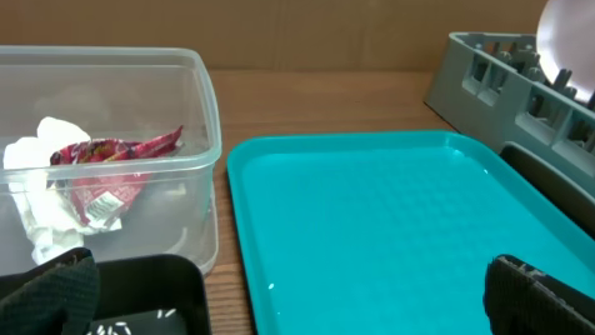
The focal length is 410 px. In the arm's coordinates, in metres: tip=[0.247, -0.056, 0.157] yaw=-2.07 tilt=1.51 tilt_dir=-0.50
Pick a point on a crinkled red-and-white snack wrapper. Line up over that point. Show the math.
Crinkled red-and-white snack wrapper: at (101, 196)
Going straight down, the gripper lands: below the image
Offset right in the image ~ -0.100 m
Offset up in the image ~ 0.116 m
Image right, in the arm's axes = (cos(yaw), sin(yaw)) = (cos(-2.07), sin(-2.07)) = (-0.479, -0.878)
Image up, in the arm's axes = (-sin(yaw), cos(yaw)) = (0.878, -0.479)
Move = offset right * image right + offset up * image up = -0.100 * (-0.479, -0.878) + 0.116 * (0.878, -0.479) = (0.150, 0.032) m
Goal = tip + move = (0.247, -0.056) + (0.150, 0.032) = (0.397, -0.024) m
Distance to move = sqrt(0.150**2 + 0.032**2) = 0.153 m
Lined up before the move (within 0.02 m)? 0.153 >= 0.02, so no
